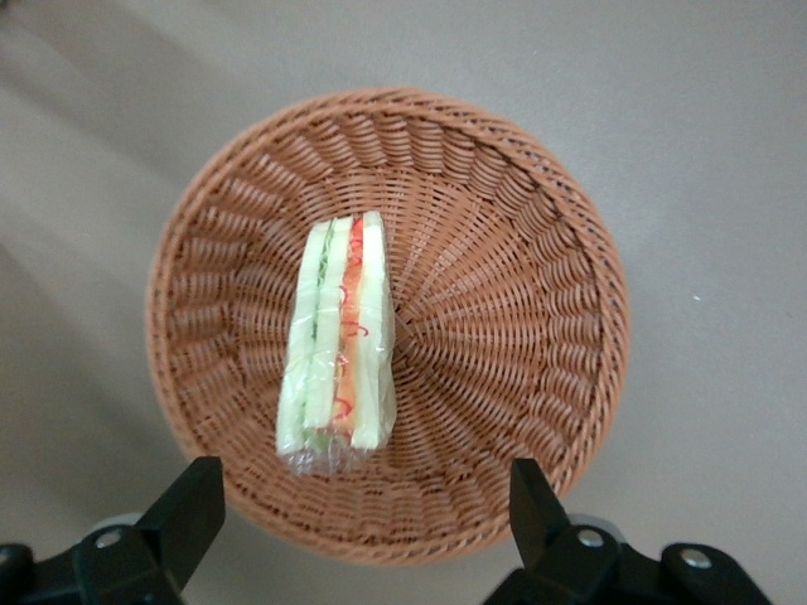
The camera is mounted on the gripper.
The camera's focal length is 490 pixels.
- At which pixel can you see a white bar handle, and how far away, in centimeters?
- No white bar handle in view
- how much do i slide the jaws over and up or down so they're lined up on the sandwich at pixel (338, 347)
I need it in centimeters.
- Left by 2.2 centimetres, then up by 1.8 centimetres
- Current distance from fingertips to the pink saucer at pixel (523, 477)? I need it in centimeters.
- Pink saucer not found
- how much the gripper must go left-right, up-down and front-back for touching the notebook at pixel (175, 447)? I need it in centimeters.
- No notebook visible
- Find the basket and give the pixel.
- (530, 252)
